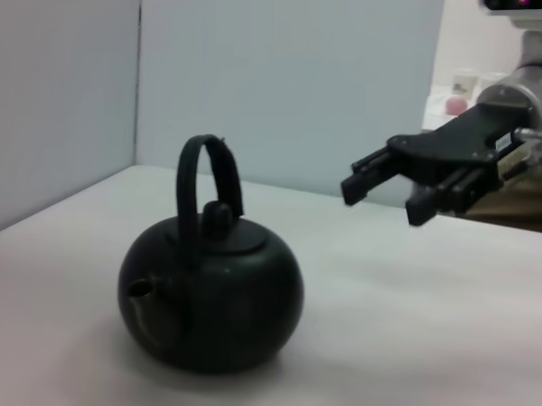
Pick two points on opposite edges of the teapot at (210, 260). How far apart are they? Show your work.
Real size ~ 12.2 cm
Opposite edges: (149, 228), (302, 310)
Size in the image = sqrt((302 - 149)**2 + (310 - 228)**2) = 174 px
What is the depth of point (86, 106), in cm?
75.1
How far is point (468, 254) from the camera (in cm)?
66.4
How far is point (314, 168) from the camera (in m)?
0.839
